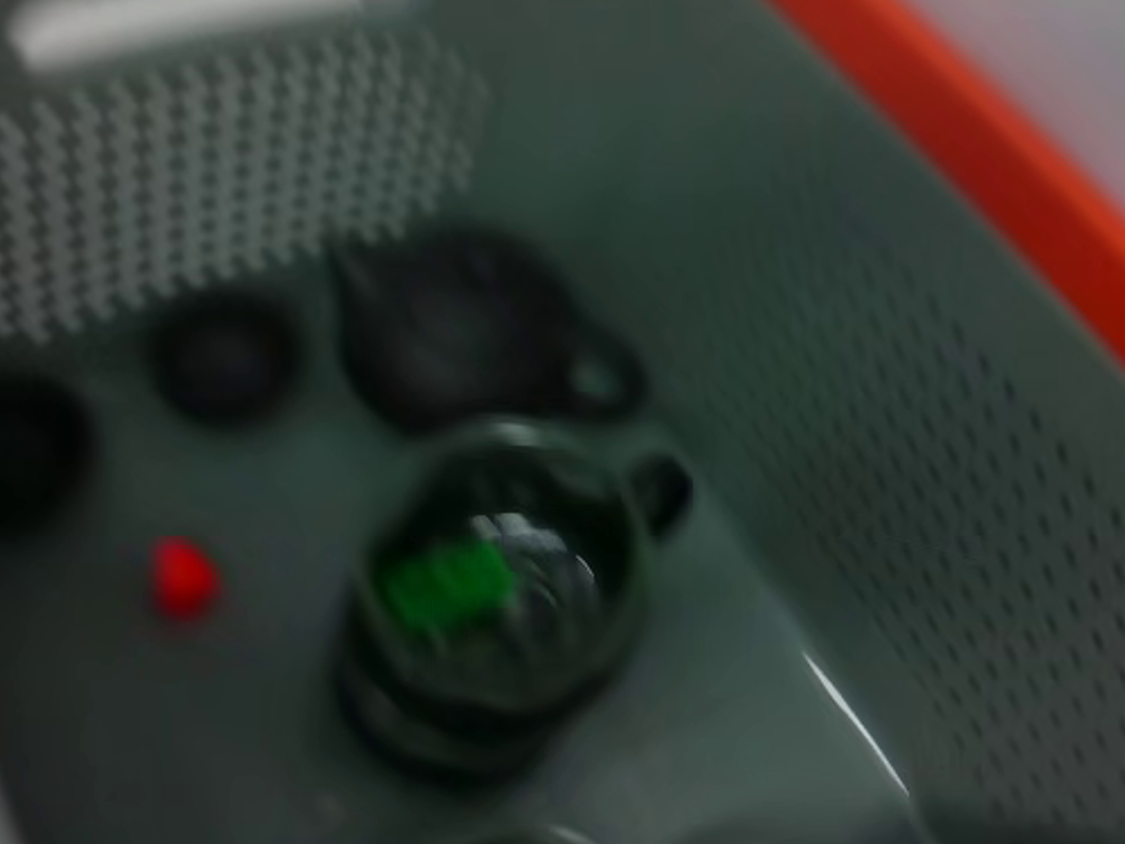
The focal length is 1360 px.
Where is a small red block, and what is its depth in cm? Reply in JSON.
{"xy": [176, 575], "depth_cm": 39.8}
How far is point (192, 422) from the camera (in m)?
0.44
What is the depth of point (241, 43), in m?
0.37
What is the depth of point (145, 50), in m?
0.36
